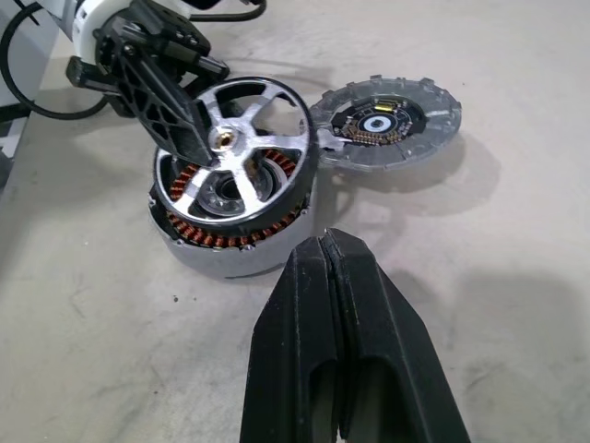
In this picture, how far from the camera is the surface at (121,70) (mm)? 178
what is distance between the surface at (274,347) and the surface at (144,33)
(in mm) 177
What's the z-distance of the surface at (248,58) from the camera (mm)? 320
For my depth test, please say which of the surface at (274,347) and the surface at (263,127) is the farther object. surface at (263,127)
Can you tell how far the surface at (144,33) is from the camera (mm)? 177
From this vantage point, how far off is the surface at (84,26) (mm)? 180
